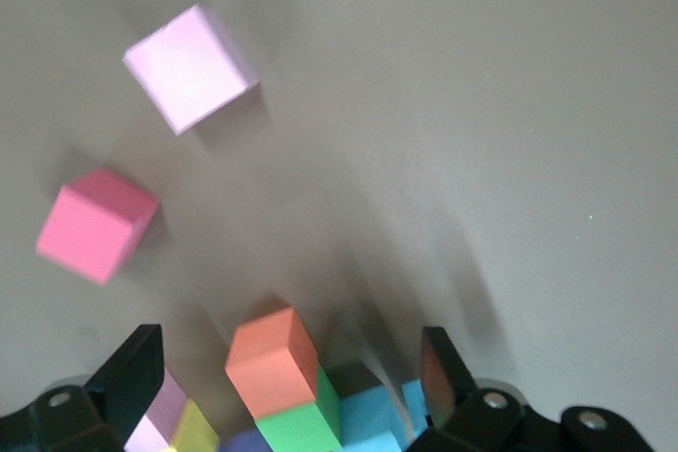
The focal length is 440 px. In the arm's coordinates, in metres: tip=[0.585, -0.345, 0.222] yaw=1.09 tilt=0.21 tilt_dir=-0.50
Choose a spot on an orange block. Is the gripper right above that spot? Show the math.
Orange block: pixel (272, 366)
Going straight down, the gripper lands at: (307, 180)
Error right in the image ≈ -0.034 m
Error up in the image ≈ -0.147 m
Image right, in the arm's axes = (cos(yaw), sin(yaw)) = (cos(1.09), sin(1.09)) = (0.462, 0.887)
Image up, in the arm's axes = (-sin(yaw), cos(yaw)) = (-0.887, 0.462)
Move = error right · image right + error up · image up = -0.034 · (0.462, 0.887) + (-0.147) · (-0.887, 0.462) = (0.115, -0.098) m
Goal = tip + move = (0.585, -0.345) + (0.115, -0.098) = (0.700, -0.443) m
Length of the move = √(0.115² + (-0.098)²) = 0.151 m
Lined up (within 0.02 m)? 0.151 ≥ 0.02, so no
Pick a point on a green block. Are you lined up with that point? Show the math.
Green block: pixel (309, 428)
Going straight down, the gripper lands at: (307, 180)
Error right in the image ≈ -0.004 m
Error up in the image ≈ -0.212 m
Image right, in the arm's axes = (cos(yaw), sin(yaw)) = (cos(1.09), sin(1.09)) = (0.462, 0.887)
Image up, in the arm's axes = (-sin(yaw), cos(yaw)) = (-0.887, 0.462)
Move = error right · image right + error up · image up = -0.004 · (0.462, 0.887) + (-0.212) · (-0.887, 0.462) = (0.186, -0.101) m
Goal = tip + move = (0.585, -0.345) + (0.186, -0.101) = (0.771, -0.446) m
Length of the move = √(0.186² + (-0.101)²) = 0.212 m
Lined up (within 0.02 m)? 0.212 ≥ 0.02, so no
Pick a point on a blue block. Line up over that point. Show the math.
Blue block: pixel (372, 426)
Going straight down, the gripper lands at: (307, 180)
Error right in the image ≈ 0.054 m
Error up in the image ≈ -0.227 m
Image right, in the arm's axes = (cos(yaw), sin(yaw)) = (cos(1.09), sin(1.09)) = (0.462, 0.887)
Image up, in the arm's axes = (-sin(yaw), cos(yaw)) = (-0.887, 0.462)
Move = error right · image right + error up · image up = 0.054 · (0.462, 0.887) + (-0.227) · (-0.887, 0.462) = (0.226, -0.057) m
Goal = tip + move = (0.585, -0.345) + (0.226, -0.057) = (0.811, -0.402) m
Length of the move = √(0.226² + (-0.057)²) = 0.233 m
Lined up before the move (within 0.02 m)? 0.233 ≥ 0.02, so no
